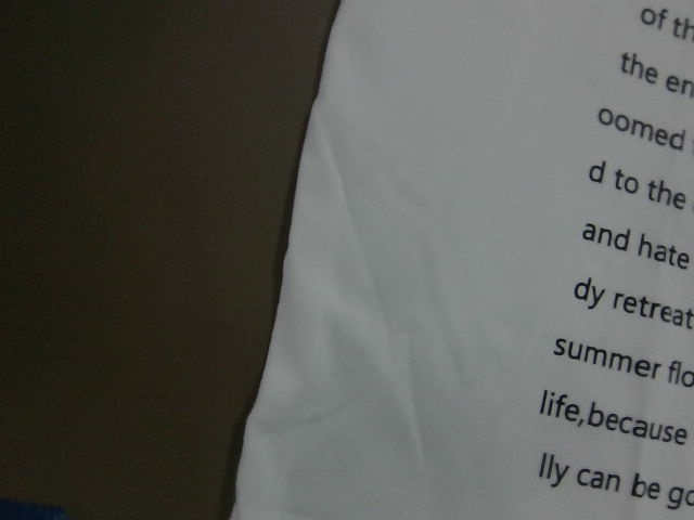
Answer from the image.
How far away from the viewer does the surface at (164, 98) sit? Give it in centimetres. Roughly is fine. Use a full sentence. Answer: Along the camera's viewing axis, the surface at (164, 98) is 16 cm out.
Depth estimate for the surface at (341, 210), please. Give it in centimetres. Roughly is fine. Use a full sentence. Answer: Along the camera's viewing axis, the surface at (341, 210) is 17 cm out.
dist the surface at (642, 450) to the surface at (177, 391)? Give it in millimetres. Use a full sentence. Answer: The vector from the surface at (642, 450) to the surface at (177, 391) has a length of 171 mm.
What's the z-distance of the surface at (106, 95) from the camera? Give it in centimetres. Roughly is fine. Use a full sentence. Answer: Seen from the camera, the surface at (106, 95) lies at a depth of 16 cm.
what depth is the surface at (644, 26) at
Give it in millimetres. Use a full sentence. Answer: The range from the camera to the surface at (644, 26) is 194 mm.
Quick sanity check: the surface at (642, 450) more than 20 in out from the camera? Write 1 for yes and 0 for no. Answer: 0
